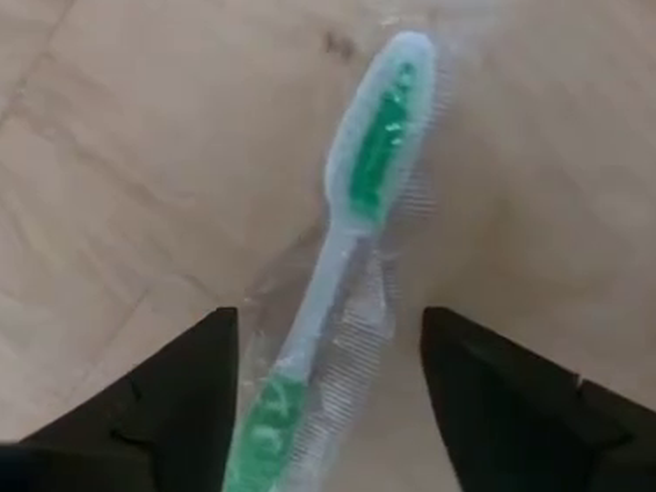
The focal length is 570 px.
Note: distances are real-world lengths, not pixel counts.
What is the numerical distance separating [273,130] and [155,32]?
2.5 cm

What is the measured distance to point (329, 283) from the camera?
101mm

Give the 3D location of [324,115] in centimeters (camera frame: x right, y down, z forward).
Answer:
(-0.1, -2.1, 9.3)

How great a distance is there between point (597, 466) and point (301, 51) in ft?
0.227

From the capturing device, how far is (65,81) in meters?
0.094

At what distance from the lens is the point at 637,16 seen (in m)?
0.086

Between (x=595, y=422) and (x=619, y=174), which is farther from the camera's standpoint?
(x=619, y=174)

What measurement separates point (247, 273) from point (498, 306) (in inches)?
1.72

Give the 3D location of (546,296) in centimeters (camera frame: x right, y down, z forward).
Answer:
(3.6, 0.8, 9.9)

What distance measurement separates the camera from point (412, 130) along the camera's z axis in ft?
0.303

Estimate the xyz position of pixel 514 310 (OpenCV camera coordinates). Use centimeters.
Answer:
(3.1, 1.1, 10.0)

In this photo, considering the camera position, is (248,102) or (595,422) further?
(248,102)

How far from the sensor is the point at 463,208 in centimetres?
9.6

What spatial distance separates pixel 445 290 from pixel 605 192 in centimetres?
2.9

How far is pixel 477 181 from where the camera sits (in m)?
0.095

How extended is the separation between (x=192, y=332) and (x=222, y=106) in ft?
0.124

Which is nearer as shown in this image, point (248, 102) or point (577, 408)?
point (577, 408)

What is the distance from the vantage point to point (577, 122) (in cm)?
9.1

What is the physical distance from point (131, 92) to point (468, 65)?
56 mm

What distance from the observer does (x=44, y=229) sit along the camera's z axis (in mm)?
102

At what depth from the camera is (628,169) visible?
0.303ft
